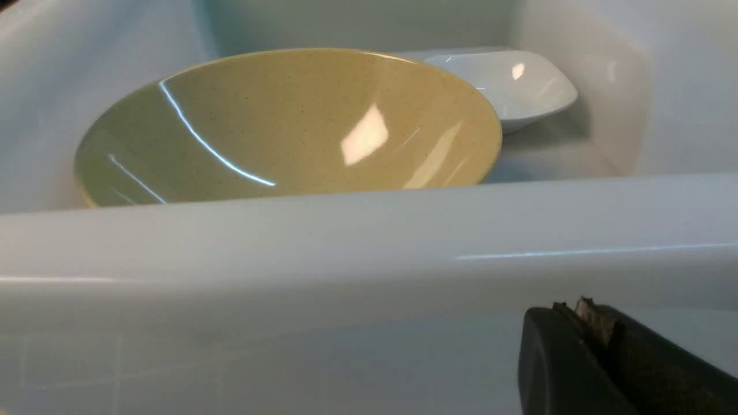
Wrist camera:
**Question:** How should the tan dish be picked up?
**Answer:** Grip it gently but firmly by its rim, since its glossy surface may be slippery, and lift it clear of the basin's edge.

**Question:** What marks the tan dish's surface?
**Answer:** Tiny dark speckles

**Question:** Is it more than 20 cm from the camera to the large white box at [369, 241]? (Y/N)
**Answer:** N.

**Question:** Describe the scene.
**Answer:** A shallow yellowish-tan bowl or plate leans inside a glossy white basin, with a small white dish behind it. The basin's thick white rim crosses the middle of the view. A dark gripper shows at the lower right, in front of the basin.

